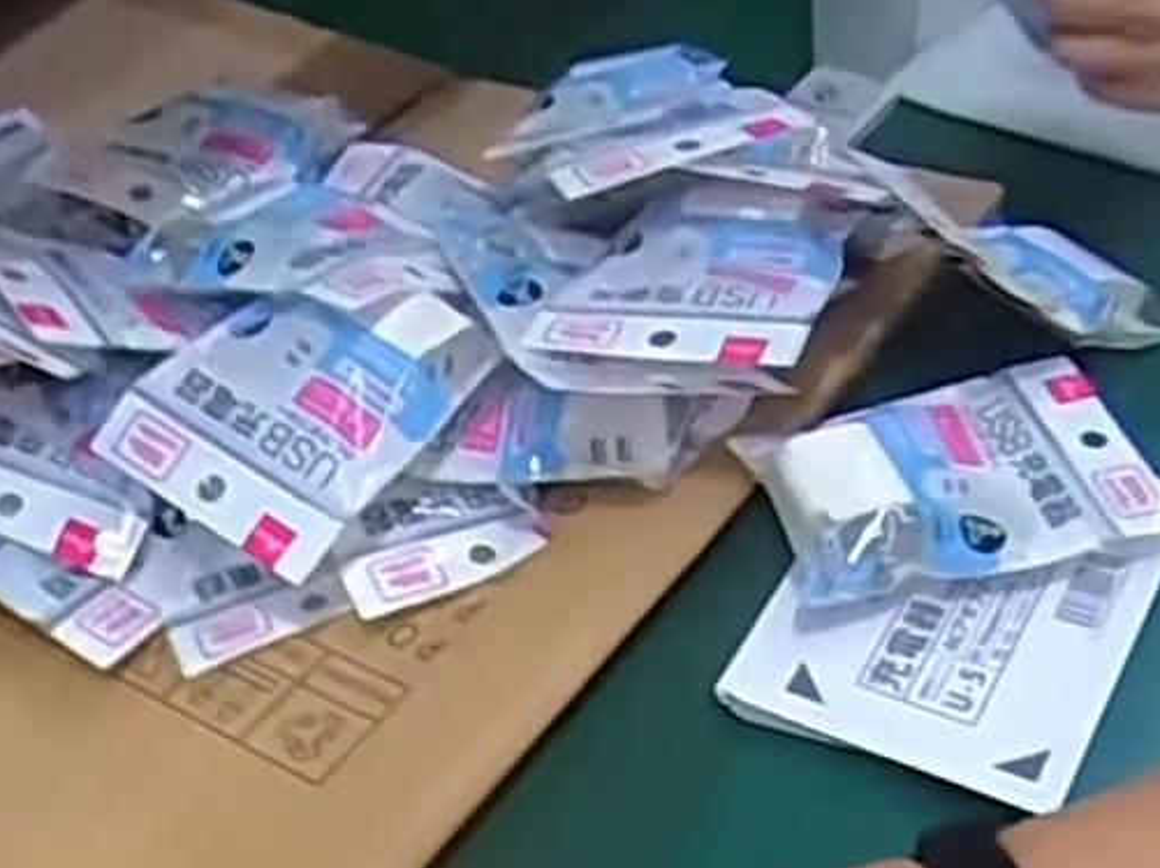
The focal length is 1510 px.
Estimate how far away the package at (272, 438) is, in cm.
53.4
